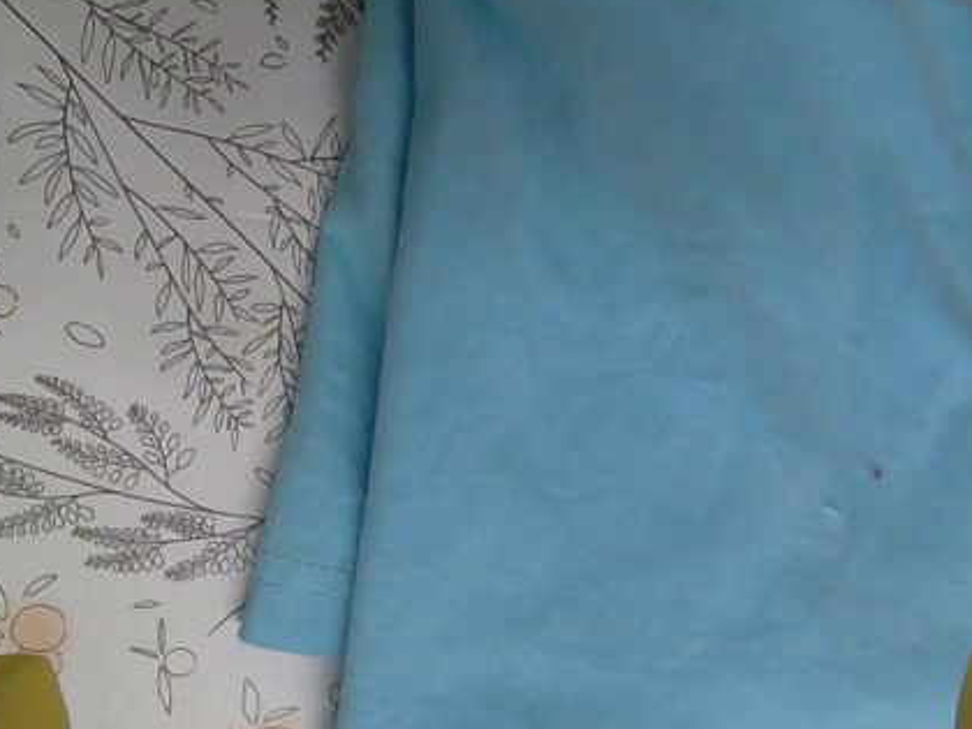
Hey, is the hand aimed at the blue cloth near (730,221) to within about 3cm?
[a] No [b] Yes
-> a
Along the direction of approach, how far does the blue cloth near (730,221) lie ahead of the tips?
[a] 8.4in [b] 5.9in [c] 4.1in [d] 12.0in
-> b
